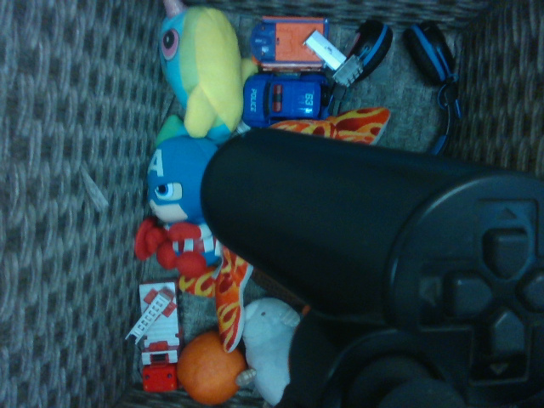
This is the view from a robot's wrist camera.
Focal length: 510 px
Now find how far the blue police car at 285,97 is from the spot at pixel 162,384. (Unit: cm) Leave out the unit. Answer not visible if you can't see it.
Answer:
35.2
